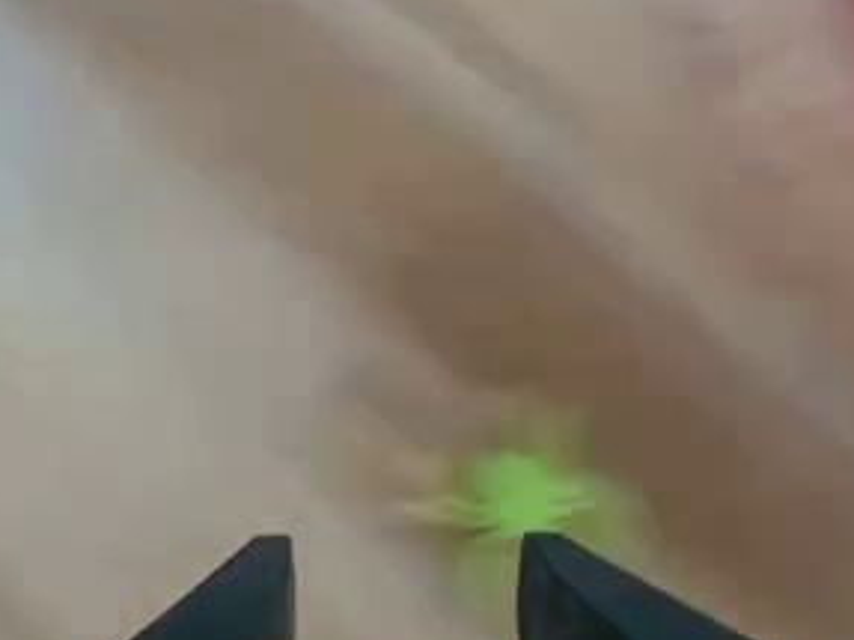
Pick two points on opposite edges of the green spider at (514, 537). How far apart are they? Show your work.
True size: about 2.9 cm
Endpoints: (458, 582), (596, 474)
Size in pixels = sqrt((596 - 458)^2 + (582 - 474)^2) = 175 px
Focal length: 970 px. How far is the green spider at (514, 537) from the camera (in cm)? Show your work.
Distance = focal length * true size / size in pixels = 970 * 2.9 / 175 = 16.1 cm
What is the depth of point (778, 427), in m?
0.157
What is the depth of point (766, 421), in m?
0.158
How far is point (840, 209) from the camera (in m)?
0.157
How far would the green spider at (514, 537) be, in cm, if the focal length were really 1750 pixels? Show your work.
Distance = focal length * true size / size in pixels = 1750 * 2.9 / 175 = 29.0 cm
